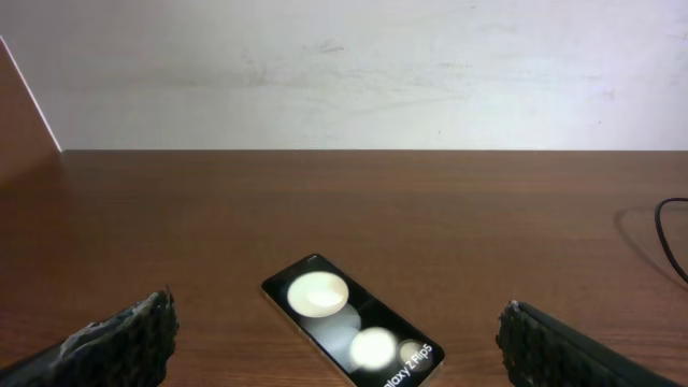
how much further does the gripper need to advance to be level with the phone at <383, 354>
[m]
I'd say 0.12 meters.
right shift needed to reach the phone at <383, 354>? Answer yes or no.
yes
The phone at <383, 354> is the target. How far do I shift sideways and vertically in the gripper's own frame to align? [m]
Shift 0.03 meters right and 0.16 meters down.
